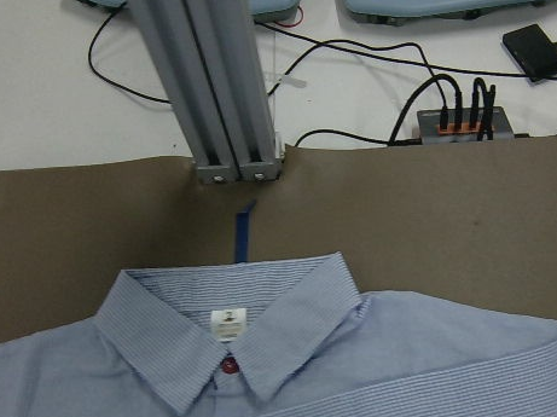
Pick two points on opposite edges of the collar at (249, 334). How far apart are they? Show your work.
Real span ≈ 16.0 cm
Edge pixels: (113, 345), (335, 328)
Span in the image = sqrt((335 - 113)^2 + (345 - 328)^2) = 223 px
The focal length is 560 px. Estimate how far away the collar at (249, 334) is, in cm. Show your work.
Depth = focal length * real span / span in the image = 560 * 16.0 / 223 = 40.2 cm
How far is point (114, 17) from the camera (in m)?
0.693
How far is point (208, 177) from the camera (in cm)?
44.7
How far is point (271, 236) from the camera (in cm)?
43.9
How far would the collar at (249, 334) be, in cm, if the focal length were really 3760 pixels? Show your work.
Depth = focal length * real span / span in the image = 3760 * 16.0 / 223 = 269.8 cm
